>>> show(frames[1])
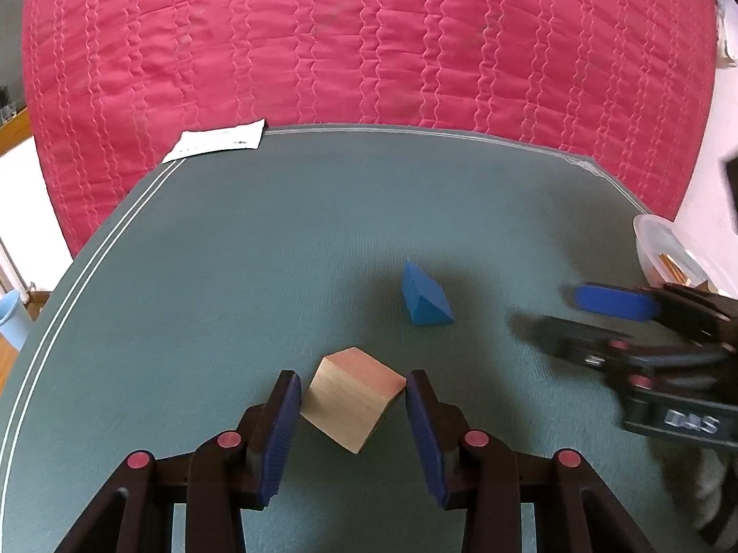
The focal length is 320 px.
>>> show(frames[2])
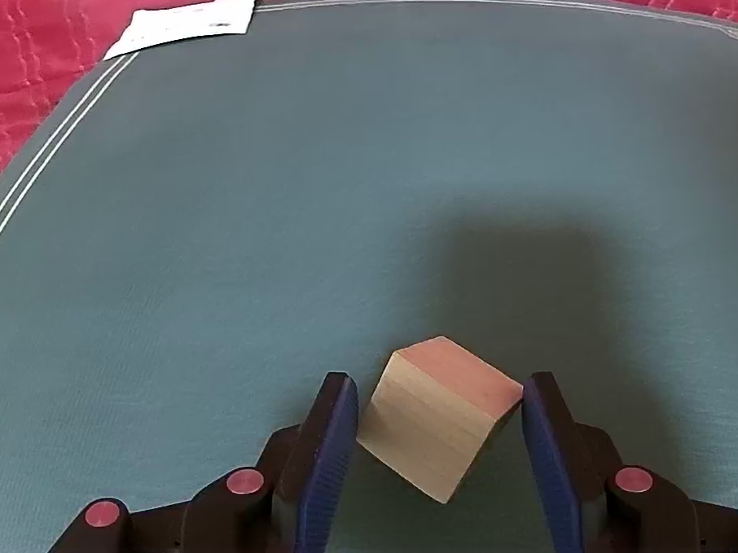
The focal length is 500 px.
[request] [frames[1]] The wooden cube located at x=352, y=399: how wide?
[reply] 1.2 inches
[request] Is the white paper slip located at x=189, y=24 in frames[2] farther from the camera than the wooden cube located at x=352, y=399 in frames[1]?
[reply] yes
